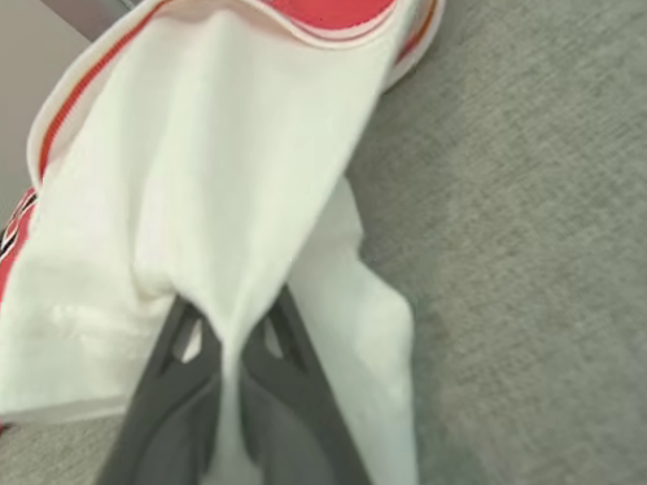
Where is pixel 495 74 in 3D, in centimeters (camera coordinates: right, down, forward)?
(3.7, -3.7, 14.7)

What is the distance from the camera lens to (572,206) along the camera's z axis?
0.122 m

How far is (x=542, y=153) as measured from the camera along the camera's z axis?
13.1cm

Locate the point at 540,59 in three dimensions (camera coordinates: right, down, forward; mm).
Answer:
(45, -39, 143)

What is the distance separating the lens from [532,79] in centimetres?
14.1

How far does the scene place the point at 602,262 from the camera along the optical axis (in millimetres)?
115

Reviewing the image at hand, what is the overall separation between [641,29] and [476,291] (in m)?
0.061

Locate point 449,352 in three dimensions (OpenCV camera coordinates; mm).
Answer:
(22, 19, 120)

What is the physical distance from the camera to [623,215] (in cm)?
11.7

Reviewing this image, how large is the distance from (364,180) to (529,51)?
44mm

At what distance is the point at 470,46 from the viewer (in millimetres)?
156

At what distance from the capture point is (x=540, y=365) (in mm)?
111

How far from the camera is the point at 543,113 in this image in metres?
0.135

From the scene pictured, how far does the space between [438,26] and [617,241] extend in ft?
0.241

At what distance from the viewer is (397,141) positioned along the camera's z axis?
5.98 inches

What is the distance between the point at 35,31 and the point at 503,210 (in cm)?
43.0
